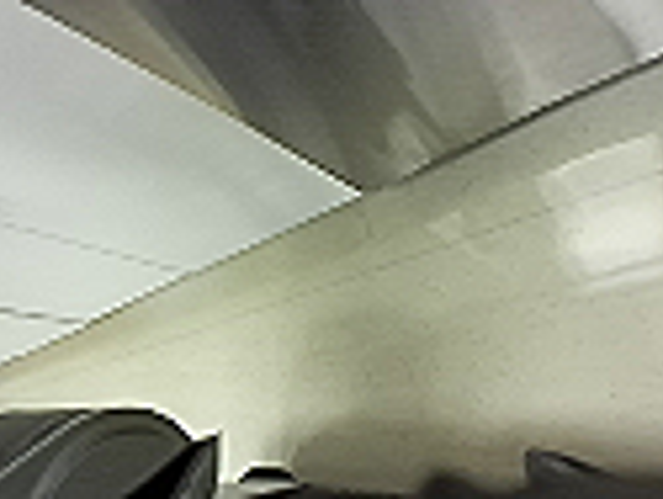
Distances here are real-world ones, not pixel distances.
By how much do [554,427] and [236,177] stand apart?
0.567 m

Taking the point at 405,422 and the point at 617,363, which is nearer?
the point at 617,363

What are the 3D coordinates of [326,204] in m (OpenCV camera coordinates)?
(-0.010, -0.077, 0.818)

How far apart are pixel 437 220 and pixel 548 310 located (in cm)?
22.4

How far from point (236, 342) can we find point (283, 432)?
0.776 ft

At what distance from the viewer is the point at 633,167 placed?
2.172 ft

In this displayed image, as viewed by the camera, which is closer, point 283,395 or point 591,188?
point 591,188

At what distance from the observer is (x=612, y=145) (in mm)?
682

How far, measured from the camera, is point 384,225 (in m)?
0.877

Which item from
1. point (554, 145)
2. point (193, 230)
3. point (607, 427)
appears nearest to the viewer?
point (607, 427)

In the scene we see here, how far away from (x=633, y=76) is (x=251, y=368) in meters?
0.822

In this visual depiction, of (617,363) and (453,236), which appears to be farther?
(453,236)

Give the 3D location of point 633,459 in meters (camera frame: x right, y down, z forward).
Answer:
(0.359, 0.250, 0.589)

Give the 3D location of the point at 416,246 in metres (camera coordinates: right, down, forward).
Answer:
(0.144, -0.005, 0.827)

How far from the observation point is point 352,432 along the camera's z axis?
81.5 centimetres

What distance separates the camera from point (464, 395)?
0.727m

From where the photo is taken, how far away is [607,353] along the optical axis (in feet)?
2.091

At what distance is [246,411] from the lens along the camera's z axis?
3.197ft

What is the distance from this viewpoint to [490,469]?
682 millimetres

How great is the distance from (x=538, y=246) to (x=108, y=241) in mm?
730

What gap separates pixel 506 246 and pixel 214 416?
69.9cm

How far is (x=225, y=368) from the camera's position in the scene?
104.7 centimetres

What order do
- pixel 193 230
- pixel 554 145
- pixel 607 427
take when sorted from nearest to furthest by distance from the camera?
1. pixel 607 427
2. pixel 554 145
3. pixel 193 230
